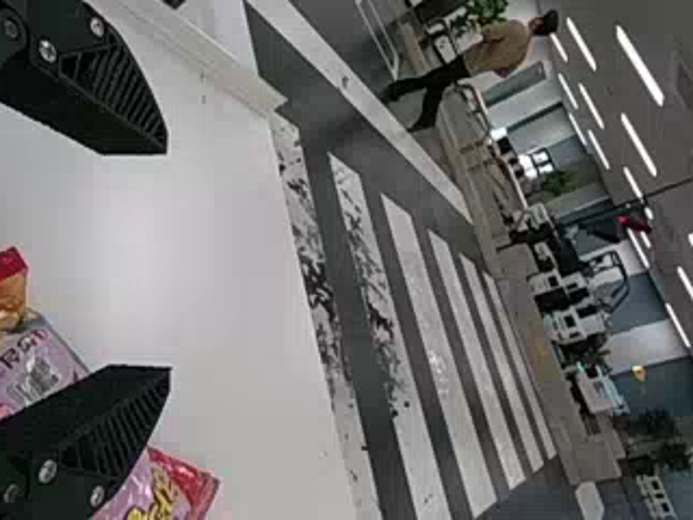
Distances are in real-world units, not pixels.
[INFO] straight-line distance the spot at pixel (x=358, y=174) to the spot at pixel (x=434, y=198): 1.98 m
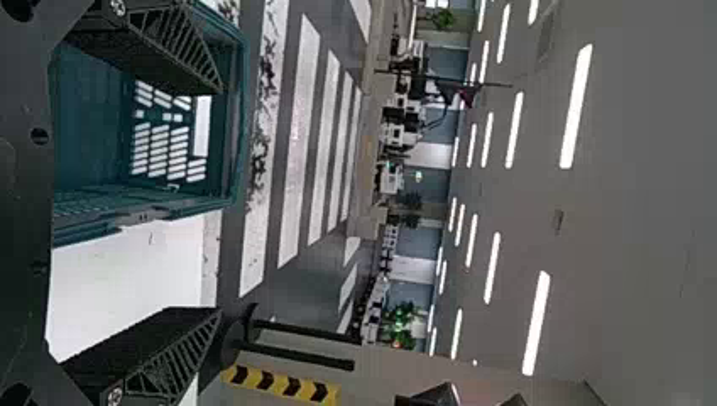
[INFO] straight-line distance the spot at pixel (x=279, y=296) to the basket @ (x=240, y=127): 3.29 m
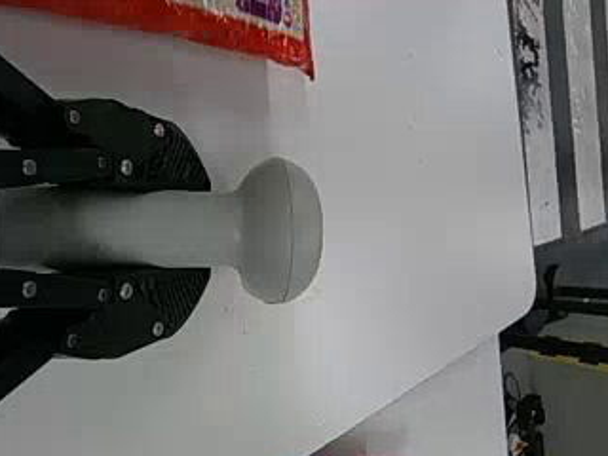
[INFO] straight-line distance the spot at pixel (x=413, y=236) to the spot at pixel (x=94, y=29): 0.28 m
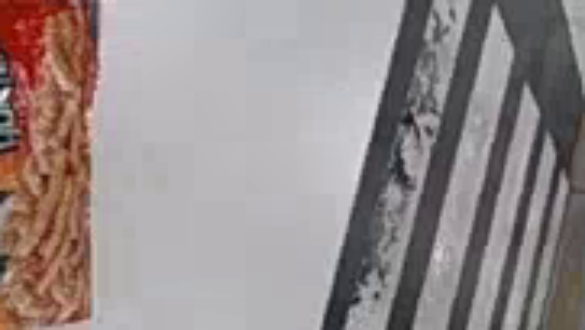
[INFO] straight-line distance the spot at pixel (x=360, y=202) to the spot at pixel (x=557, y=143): 3.45 m
